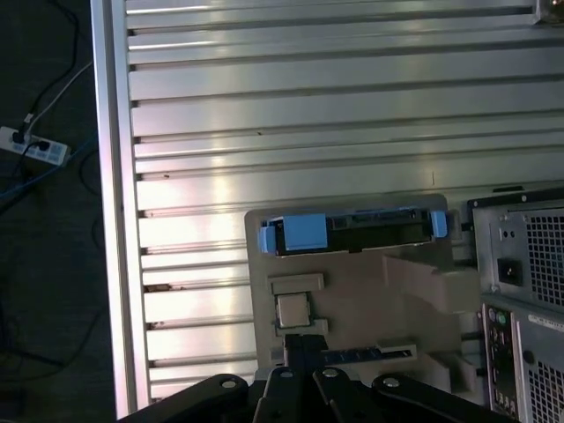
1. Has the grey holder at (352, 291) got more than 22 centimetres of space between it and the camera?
Yes.
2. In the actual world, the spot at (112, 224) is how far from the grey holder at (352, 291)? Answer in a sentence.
The straight-line distance between the spot at (112, 224) and the grey holder at (352, 291) is 26.4 centimetres.
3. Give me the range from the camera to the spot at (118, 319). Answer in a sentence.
The distance between the camera and the spot at (118, 319) comes out to 36.6 centimetres.
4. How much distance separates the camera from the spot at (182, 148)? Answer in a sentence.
The camera sees the spot at (182, 148) at a depth of 37.6 centimetres.
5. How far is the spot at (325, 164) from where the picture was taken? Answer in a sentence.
The estimated depth of the spot at (325, 164) from the camera is 38.1 centimetres.
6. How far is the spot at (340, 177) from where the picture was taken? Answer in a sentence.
The camera sees the spot at (340, 177) at a depth of 37.9 centimetres.
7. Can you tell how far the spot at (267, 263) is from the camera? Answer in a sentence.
The distance between the camera and the spot at (267, 263) comes out to 36.4 centimetres.
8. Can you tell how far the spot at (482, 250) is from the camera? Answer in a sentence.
Measured from the camera, the spot at (482, 250) is 37.0 centimetres away.
